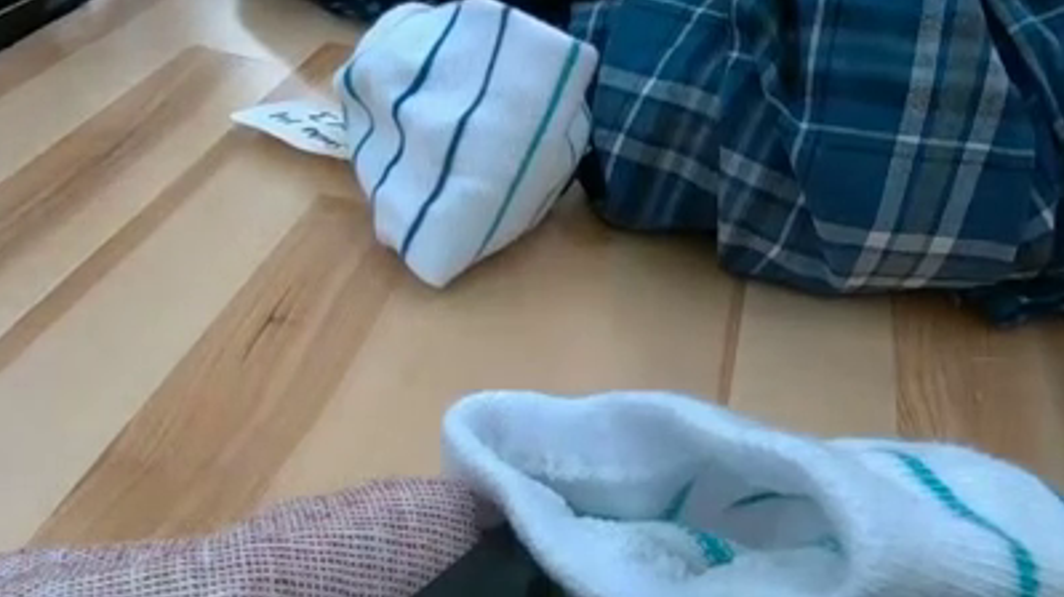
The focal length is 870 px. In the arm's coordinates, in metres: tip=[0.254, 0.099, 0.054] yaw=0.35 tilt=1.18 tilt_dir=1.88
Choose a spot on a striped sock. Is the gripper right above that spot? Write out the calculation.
Striped sock: at (836, 534)
Where the gripper would land: (662, 552)
Gap right in the picture ~ 0.008 m
Gap up in the picture ~ -0.021 m (measured in the arm's xy plane; from this camera angle, the point appears above the landing spot)
Picture right, in the arm's axes = (cos(yaw), sin(yaw)) = (cos(0.35), sin(0.35)) = (0.939, 0.343)
Picture up, in the arm's axes = (-sin(yaw), cos(yaw)) = (-0.343, 0.939)
Move = gap right * picture right + gap up * picture up = 0.008 * (0.939, 0.343) + (-0.021) * (-0.343, 0.939) = (0.015, -0.017) m
Target = tip + move = (0.254, 0.099) + (0.015, -0.017) = (0.269, 0.082) m
Distance to move = sqrt(0.015**2 + (-0.017)**2) = 0.023 m
Lined up (within 0.02 m)? 0.023 >= 0.02, so no
